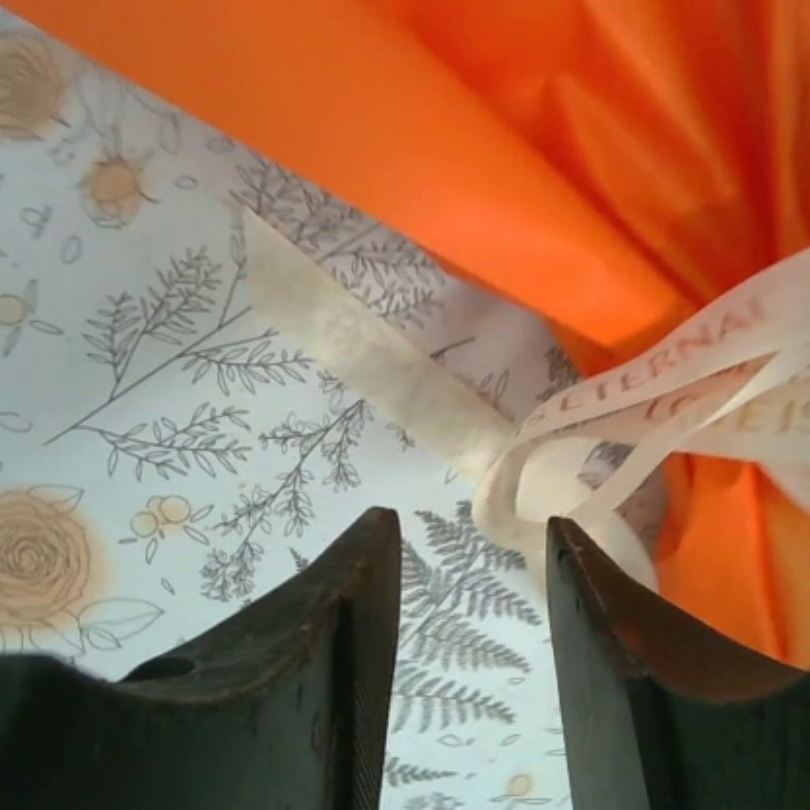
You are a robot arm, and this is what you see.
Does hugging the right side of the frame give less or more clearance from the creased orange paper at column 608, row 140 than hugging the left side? Less
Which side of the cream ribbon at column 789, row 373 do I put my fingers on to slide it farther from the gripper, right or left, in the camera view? Left
